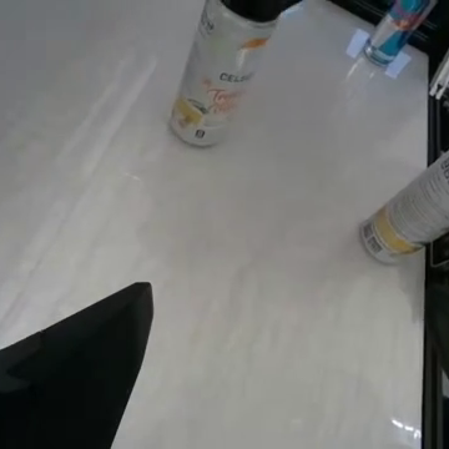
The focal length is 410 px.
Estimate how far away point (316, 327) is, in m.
0.367
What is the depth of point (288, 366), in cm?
34.2
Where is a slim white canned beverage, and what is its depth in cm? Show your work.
Location: (210, 80)
Edges: (192, 47), (251, 77)
Span in pixels = √((251 - 192)² + (77 - 47)²) = 66 px
Actual span ≈ 5.5 cm
Distance from the camera = focal length × actual span / span in pixels = 410 × 5.5 / 66 = 34.2 cm
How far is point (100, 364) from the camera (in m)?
0.079
